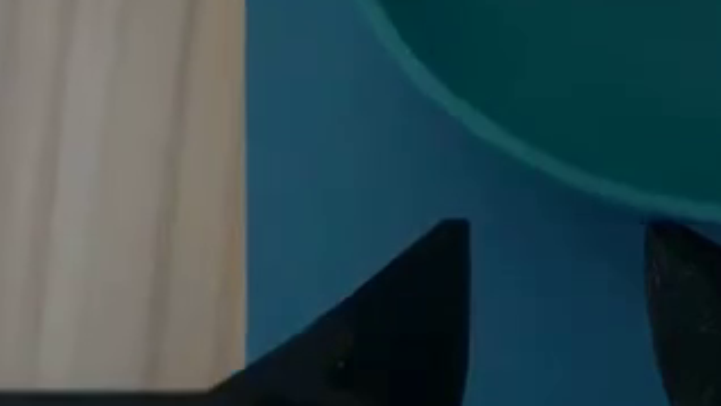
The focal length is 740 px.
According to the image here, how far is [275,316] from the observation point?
19.1cm

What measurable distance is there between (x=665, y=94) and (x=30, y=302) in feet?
0.56

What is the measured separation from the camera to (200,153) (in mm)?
211

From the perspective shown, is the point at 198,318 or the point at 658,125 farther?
the point at 198,318

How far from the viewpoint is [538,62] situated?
16.1 centimetres

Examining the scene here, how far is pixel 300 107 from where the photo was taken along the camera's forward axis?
0.20m

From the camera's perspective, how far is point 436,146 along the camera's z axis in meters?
0.19

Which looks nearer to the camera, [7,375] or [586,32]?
[586,32]

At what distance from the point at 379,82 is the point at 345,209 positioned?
3.6 centimetres

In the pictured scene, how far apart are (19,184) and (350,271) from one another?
9.9cm

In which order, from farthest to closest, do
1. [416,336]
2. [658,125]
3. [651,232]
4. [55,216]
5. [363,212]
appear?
[55,216], [363,212], [658,125], [651,232], [416,336]

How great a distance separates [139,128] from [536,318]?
0.400 feet

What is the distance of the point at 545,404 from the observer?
0.17 meters

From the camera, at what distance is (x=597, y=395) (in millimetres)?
163

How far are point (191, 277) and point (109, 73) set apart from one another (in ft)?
0.22

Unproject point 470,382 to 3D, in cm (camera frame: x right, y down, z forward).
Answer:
(2.6, 4.1, 17.3)

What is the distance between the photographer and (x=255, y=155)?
20.5cm

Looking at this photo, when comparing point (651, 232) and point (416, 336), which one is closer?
point (416, 336)

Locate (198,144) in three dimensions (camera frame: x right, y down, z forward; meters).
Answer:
(-0.043, -0.017, 0.212)

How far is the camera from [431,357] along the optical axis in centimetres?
7.5

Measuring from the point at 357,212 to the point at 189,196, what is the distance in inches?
1.85

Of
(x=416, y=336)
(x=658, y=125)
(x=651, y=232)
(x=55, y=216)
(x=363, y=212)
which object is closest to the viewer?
(x=416, y=336)

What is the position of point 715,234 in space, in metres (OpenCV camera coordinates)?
(0.084, 0.008, 0.164)
